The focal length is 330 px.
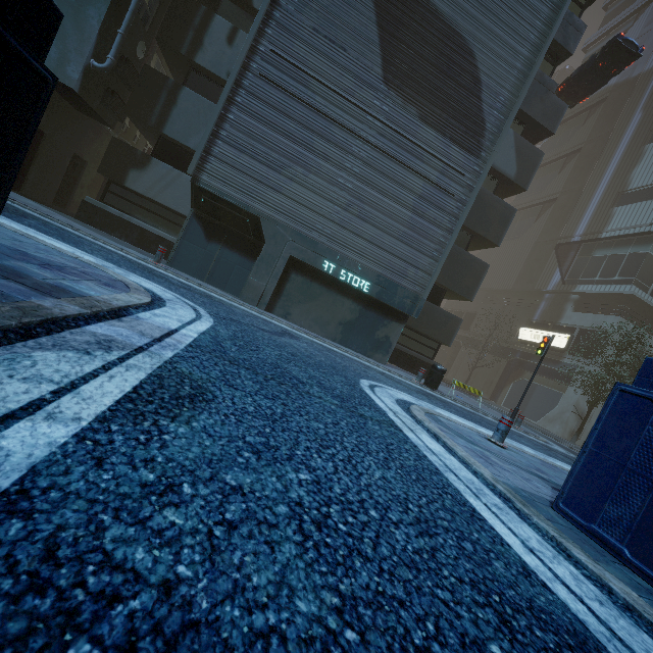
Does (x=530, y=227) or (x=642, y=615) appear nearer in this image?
(x=642, y=615)

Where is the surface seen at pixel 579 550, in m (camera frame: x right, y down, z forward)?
(2.16, 1.92, 2.79)

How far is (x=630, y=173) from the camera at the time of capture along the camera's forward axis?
28922mm

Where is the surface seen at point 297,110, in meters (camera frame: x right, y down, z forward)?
(-0.97, -7.16, 10.84)

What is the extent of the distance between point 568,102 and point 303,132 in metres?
20.6

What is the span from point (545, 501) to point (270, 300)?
954 cm

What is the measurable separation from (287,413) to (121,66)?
52.3 ft

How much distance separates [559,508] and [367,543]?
339cm

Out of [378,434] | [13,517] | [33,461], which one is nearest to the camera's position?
[13,517]

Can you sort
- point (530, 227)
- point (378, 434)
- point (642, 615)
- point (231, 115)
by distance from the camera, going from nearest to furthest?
point (642, 615)
point (378, 434)
point (231, 115)
point (530, 227)

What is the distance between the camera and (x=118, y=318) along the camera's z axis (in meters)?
3.33

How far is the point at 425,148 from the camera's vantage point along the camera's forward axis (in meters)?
11.8

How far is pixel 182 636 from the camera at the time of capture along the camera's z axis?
86 centimetres

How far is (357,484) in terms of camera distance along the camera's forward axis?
2150 millimetres

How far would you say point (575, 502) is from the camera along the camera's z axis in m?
3.59

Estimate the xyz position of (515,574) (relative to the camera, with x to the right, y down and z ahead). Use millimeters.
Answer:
(1133, 1487, 1954)

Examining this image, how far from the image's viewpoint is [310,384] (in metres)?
4.27

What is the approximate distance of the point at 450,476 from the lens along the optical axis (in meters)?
3.20

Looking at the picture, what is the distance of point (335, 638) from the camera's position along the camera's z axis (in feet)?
3.43

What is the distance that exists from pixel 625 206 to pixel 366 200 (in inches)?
1170

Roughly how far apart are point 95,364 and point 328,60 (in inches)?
499

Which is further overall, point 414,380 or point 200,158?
point 414,380
